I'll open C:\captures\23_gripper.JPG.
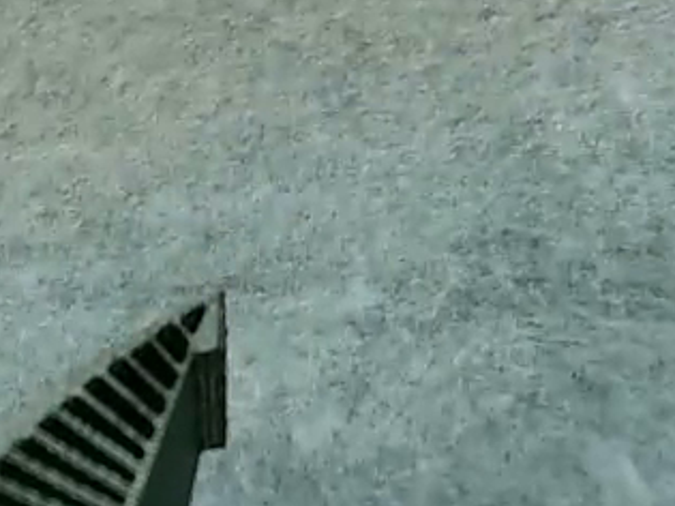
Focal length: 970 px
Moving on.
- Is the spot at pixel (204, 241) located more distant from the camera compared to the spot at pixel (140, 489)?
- Yes.
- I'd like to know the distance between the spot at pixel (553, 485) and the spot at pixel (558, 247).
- About 0.052 m.
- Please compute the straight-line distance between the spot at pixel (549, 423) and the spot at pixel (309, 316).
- About 0.058 m.
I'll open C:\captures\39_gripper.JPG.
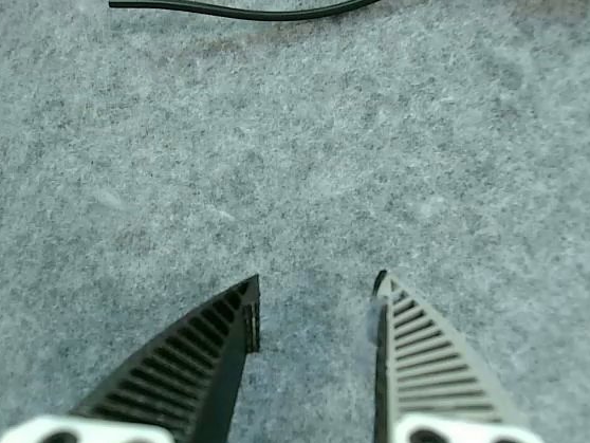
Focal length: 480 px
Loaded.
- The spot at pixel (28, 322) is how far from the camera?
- About 0.167 m.
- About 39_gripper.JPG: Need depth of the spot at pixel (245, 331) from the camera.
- About 0.119 m.
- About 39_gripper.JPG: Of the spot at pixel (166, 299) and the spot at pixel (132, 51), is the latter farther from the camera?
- Yes.
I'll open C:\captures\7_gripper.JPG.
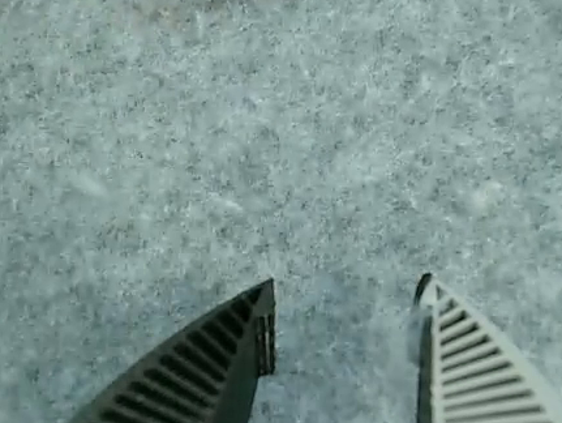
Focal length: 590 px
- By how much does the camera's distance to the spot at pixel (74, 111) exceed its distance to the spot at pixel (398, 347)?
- About 0.042 m.
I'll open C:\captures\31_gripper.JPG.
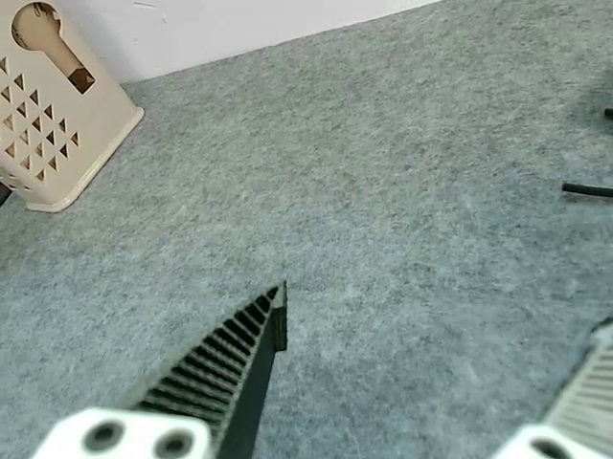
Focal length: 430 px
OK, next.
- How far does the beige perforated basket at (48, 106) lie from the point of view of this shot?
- About 0.367 m.
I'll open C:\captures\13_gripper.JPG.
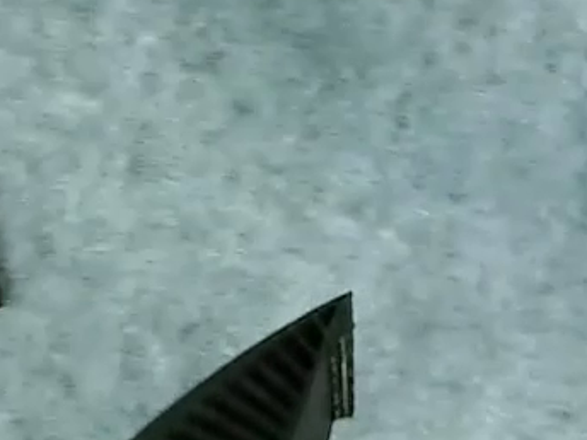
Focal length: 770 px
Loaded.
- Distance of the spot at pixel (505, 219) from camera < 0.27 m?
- Yes.
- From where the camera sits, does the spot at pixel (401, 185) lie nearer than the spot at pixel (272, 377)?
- No.
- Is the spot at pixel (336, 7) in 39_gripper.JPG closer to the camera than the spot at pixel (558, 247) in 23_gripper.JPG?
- Yes.
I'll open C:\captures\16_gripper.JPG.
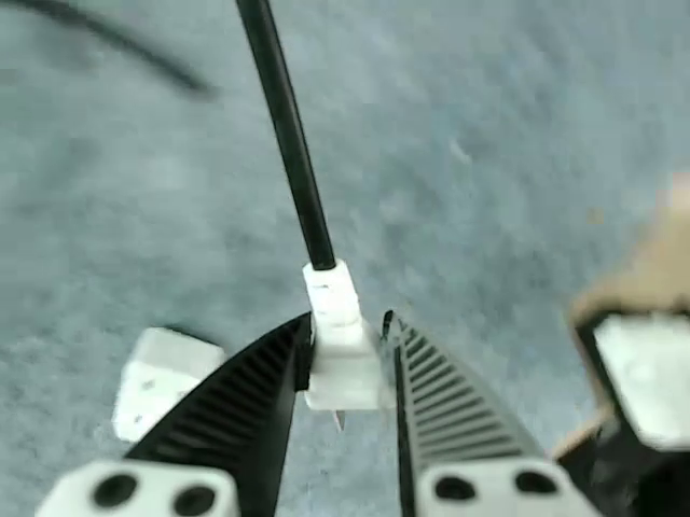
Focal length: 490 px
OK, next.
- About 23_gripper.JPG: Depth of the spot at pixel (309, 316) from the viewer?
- About 0.220 m.
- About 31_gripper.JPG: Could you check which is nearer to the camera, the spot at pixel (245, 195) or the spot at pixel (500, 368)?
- The spot at pixel (500, 368).
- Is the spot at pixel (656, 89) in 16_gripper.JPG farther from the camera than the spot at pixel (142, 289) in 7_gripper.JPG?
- No.
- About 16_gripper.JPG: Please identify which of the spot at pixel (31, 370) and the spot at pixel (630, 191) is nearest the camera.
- The spot at pixel (630, 191).
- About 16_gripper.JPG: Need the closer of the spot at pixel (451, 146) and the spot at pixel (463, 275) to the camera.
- The spot at pixel (451, 146).
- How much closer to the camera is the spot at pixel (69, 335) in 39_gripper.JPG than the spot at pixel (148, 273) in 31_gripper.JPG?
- 0.125 m.
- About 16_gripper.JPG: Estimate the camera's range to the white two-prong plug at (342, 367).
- About 0.126 m.
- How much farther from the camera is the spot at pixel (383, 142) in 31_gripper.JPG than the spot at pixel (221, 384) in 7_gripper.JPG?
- 0.182 m.
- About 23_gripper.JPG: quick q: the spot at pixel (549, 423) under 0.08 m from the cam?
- No.
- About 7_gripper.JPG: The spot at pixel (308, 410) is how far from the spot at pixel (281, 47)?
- About 0.100 m.
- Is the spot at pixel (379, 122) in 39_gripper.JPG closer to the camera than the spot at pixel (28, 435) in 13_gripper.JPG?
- Yes.
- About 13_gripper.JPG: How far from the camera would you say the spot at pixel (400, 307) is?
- About 0.182 m.
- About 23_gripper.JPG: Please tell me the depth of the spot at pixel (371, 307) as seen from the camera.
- About 0.216 m.
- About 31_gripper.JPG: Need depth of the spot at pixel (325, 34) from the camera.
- About 0.412 m.
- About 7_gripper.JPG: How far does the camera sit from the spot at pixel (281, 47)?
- About 0.172 m.
